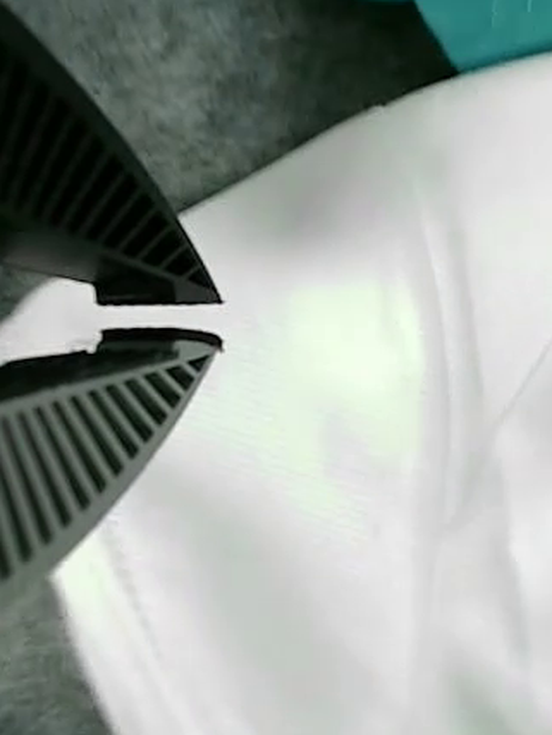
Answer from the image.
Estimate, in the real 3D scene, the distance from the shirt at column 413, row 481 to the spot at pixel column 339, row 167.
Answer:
2.7 in.
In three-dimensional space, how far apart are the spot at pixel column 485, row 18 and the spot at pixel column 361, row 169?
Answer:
1.5 in.
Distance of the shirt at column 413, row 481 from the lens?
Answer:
6.3 in.
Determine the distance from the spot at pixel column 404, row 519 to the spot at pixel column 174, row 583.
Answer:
2.0 in.
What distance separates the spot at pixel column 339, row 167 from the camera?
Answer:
6.5 in.
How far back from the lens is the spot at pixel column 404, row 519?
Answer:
6.4 in.
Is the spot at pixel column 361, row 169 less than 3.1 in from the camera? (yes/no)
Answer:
No.
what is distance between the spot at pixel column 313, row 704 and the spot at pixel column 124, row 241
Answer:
4.2 in.
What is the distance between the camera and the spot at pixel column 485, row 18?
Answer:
5.8 in.
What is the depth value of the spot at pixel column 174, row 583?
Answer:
6.6 in.
